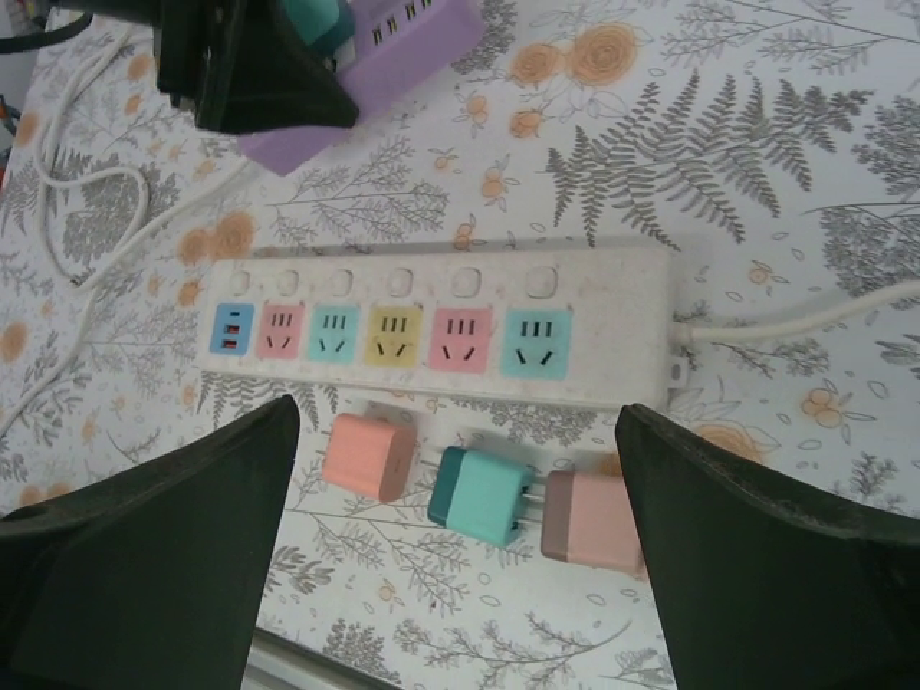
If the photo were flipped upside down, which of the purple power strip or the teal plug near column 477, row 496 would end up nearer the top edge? the teal plug
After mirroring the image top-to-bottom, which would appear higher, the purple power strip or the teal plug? the teal plug
